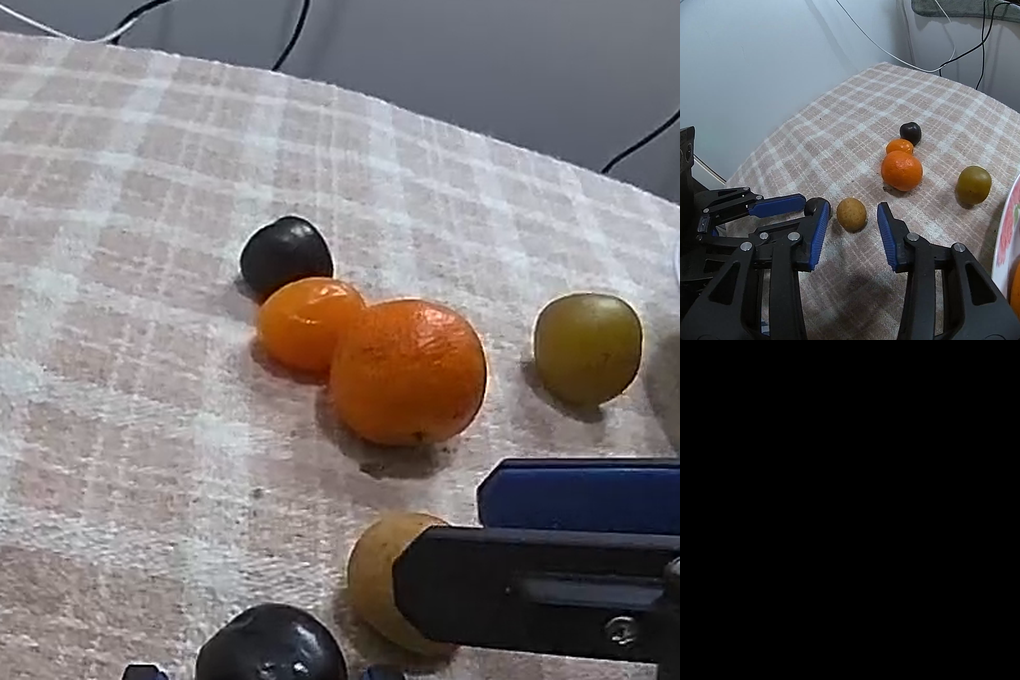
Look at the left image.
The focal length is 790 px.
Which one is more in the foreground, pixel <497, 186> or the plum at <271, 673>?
That would be the plum at <271, 673>.

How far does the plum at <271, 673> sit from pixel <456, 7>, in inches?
The distance is about 18.9 inches.

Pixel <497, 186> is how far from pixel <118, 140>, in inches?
6.3 inches

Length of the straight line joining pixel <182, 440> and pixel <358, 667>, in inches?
Estimated: 2.5 inches.

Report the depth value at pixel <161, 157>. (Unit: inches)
It's 10.5 inches away.

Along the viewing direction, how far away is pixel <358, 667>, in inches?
The depth is 5.4 inches.

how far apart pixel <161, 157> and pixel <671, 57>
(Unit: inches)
16.4 inches

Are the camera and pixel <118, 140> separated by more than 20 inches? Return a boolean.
False

